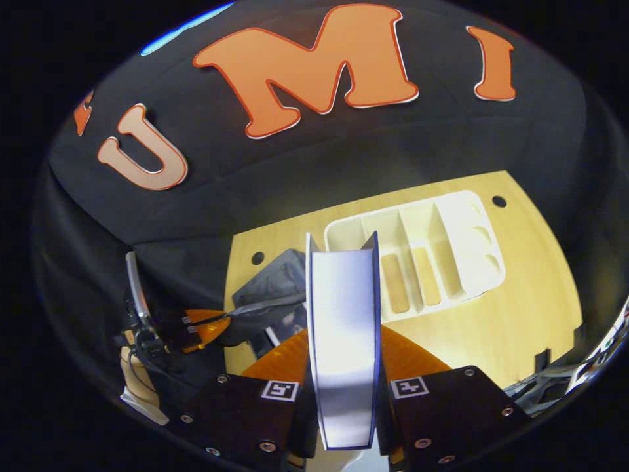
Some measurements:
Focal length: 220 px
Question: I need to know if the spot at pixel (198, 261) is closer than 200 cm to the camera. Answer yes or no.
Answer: yes

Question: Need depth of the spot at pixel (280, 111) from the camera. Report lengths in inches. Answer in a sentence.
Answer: From the viewpoint of this photo, the spot at pixel (280, 111) is 12.9 in away.

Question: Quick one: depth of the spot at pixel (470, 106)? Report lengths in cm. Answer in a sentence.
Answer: From the viewpoint of this photo, the spot at pixel (470, 106) is 28.9 cm away.

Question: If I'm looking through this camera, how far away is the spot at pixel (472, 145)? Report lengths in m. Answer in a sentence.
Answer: The spot at pixel (472, 145) lies at roughly 0.418 m from the camera.

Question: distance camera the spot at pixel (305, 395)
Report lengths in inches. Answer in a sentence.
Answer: The z-distance from the camera to the spot at pixel (305, 395) is 2.6 in.

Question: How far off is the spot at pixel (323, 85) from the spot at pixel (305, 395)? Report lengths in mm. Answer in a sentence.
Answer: The real-world distance between the spot at pixel (305, 395) and the spot at pixel (323, 85) is approximately 429 mm.

